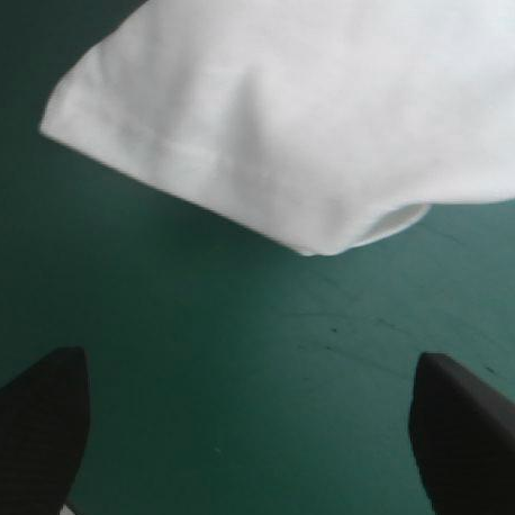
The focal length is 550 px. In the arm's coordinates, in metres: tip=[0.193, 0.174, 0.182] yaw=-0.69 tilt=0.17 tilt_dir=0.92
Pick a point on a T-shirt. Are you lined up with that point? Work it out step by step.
T-shirt: at (336, 123)
Spot straight below the gripper: (250, 273)
Gap right in the picture ≈ 0.031 m
Gap up in the picture ≈ 0.060 m
Picture right, in the arm's axes = (cos(yaw), sin(yaw)) = (cos(-0.69), sin(-0.69)) = (0.771, -0.637)
Picture up, in the arm's axes = (-sin(yaw), cos(yaw)) = (0.637, 0.771)
Move = gap right * picture right + gap up * picture up = 0.031 * (0.771, -0.637) + 0.060 * (0.637, 0.771) = (0.062, 0.027) m
New position = tip + move = (0.193, 0.174) + (0.062, 0.027) = (0.255, 0.201) m
Distance to move = sqrt(0.062^2 + 0.027^2) = 0.068 m
Lined up (within 0.02 m)? 0.068 >= 0.02, so no
